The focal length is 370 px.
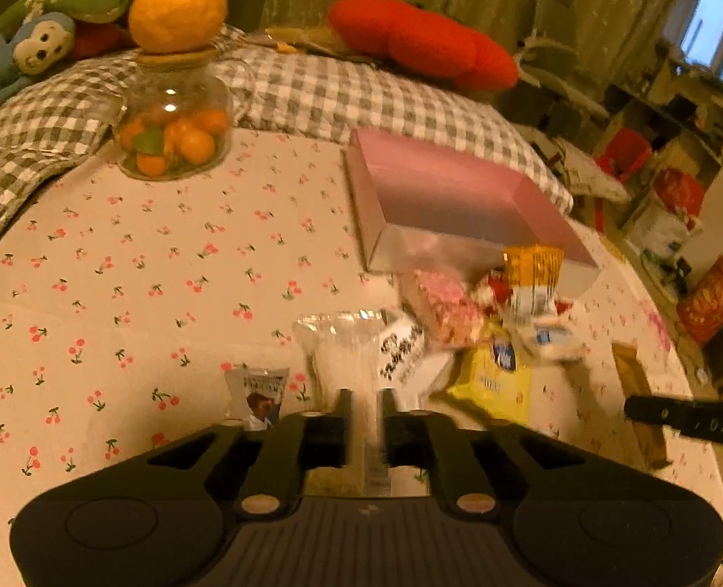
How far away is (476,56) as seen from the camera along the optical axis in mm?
491

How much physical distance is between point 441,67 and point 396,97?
0.137m

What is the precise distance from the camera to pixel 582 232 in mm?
511

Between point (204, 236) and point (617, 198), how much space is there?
141.5 centimetres

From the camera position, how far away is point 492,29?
1570 mm

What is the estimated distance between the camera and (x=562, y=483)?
58mm

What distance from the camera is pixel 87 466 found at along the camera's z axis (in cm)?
14.2

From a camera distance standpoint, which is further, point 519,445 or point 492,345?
point 492,345

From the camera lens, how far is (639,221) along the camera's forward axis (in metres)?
1.413

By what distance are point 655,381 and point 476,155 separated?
0.365 metres

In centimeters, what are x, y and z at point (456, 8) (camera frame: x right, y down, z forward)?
(50.6, -156.8, 149.5)

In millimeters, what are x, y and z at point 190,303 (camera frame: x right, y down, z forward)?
(-119, 6, 236)

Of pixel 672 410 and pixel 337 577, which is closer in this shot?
pixel 337 577

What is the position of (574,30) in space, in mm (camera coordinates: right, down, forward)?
(1226, -1564, 1442)

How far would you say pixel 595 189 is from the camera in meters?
1.143

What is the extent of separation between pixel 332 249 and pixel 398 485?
19.8cm

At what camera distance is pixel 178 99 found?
0.945ft

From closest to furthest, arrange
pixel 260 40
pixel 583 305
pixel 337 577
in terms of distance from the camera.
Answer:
pixel 337 577, pixel 583 305, pixel 260 40

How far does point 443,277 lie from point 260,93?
0.333 m

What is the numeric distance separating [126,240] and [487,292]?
29.9 centimetres

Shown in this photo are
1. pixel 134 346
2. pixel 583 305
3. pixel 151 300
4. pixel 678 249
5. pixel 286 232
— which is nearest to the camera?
pixel 134 346

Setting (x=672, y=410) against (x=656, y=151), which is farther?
(x=656, y=151)

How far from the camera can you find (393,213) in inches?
14.46
